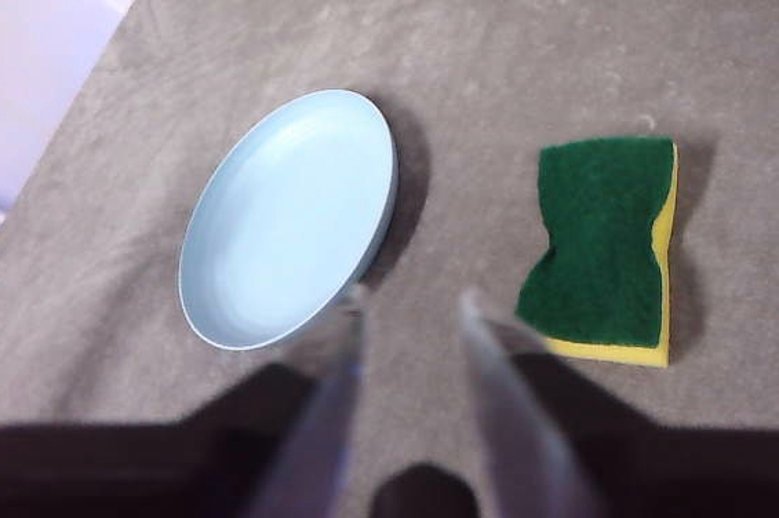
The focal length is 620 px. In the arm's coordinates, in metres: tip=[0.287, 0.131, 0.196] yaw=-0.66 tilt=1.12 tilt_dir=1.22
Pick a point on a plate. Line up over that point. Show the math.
Plate: pixel (288, 222)
Where the gripper would land: (642, 486)
Error right in the picture ≈ -0.216 m
Error up in the picture ≈ 0.201 m
Picture right, in the arm's axes = (cos(yaw), sin(yaw)) = (cos(-0.66), sin(-0.66)) = (0.790, -0.613)
Picture up, in the arm's axes = (-sin(yaw), cos(yaw)) = (0.613, 0.790)
Move = error right × picture right + error up × picture up = -0.216 × (0.790, -0.613) + 0.201 × (0.613, 0.790) = (-0.047, 0.291) m
Target = tip + move = (0.287, 0.131) + (-0.047, 0.291) = (0.240, 0.422) m
Distance to move = √((-0.047)² + 0.291²) = 0.295 m
Lined up to begin with (within 0.02 m)? 0.295 ≥ 0.02, so no
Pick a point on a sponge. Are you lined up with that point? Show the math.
Sponge: pixel (594, 294)
Where the gripper would land: (642, 486)
Error right in the picture ≈ 0.004 m
Error up in the picture ≈ 0.069 m
Picture right, in the arm's axes = (cos(yaw), sin(yaw)) = (cos(-0.66), sin(-0.66)) = (0.790, -0.613)
Picture up, in the arm's axes = (-sin(yaw), cos(yaw)) = (0.613, 0.790)
Move = error right × picture right + error up × picture up = 0.004 × (0.790, -0.613) + 0.069 × (0.613, 0.790) = (0.045, 0.052) m
Target = tip + move = (0.287, 0.131) + (0.045, 0.052) = (0.332, 0.183) m
Distance to move = √(0.045² + 0.052²) = 0.069 m
Lined up (within 0.02 m)? 0.069 ≥ 0.02, so no
